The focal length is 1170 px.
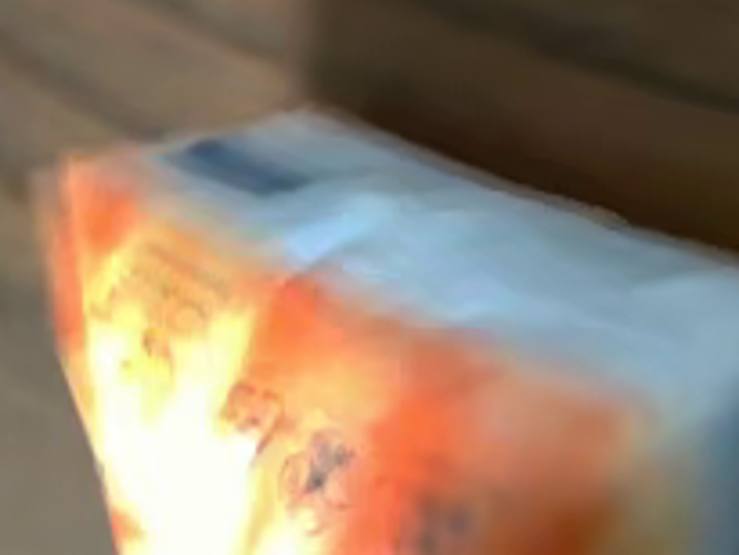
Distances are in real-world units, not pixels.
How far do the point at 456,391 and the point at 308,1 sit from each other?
0.050 metres

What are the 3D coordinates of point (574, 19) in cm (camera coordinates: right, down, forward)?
(1.4, -1.8, 8.2)

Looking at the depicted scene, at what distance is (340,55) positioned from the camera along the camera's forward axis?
98 mm

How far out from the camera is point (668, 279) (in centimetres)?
7.6

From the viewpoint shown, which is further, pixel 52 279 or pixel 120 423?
pixel 52 279

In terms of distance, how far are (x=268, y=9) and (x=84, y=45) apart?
0.027 meters

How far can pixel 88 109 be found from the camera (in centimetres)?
12.4

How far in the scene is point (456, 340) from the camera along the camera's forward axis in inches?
2.43

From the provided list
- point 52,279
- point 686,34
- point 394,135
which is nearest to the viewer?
point 686,34

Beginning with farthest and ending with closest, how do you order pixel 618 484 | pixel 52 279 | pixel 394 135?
pixel 52 279
pixel 394 135
pixel 618 484

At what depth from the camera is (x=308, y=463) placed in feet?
0.216

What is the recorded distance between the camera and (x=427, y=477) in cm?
5.9

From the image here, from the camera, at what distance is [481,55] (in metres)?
0.088

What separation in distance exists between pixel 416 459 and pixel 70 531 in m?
0.106

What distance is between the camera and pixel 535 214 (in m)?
0.085

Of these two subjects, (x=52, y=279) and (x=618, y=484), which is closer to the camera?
(x=618, y=484)

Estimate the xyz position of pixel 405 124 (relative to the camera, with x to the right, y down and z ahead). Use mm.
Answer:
(3, -12, 95)

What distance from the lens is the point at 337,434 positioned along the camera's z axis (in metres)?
0.064

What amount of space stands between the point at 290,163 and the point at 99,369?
0.021 metres

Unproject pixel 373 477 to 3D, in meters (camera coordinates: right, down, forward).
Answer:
(0.000, 0.011, 0.062)

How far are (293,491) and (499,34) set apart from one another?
0.038 metres

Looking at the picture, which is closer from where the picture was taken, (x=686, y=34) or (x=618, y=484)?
(x=618, y=484)
